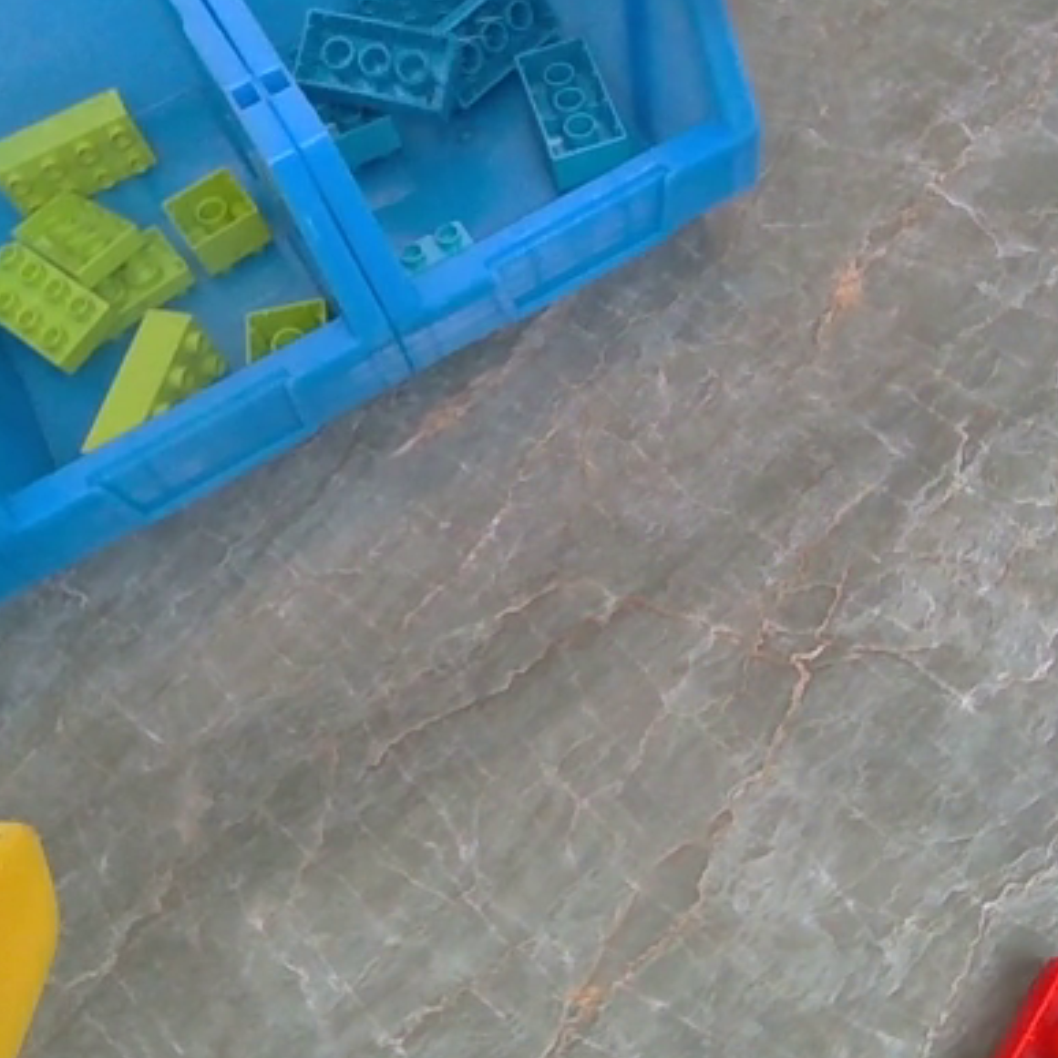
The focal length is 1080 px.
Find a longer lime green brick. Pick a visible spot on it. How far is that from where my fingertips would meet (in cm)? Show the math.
Where the fingertips would meet: pixel (579, 876), depth ≈ 9.4 cm
Longer lime green brick: pixel (83, 148), depth ≈ 46.4 cm
Forward = object depth - fingertip depth = 46.4 - 9.4 = 37.0 cm
Right of the fingertips ≈ -21.1 cm
Down from the fingertips ≈ -17.8 cm
Total distance = √(forward² + right² + down²) = √(37.0² + (-21.1)² + (-17.8)²) = 46.2 cm
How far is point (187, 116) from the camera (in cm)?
50.3
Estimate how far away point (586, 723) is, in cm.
35.5
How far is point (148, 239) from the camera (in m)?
0.450
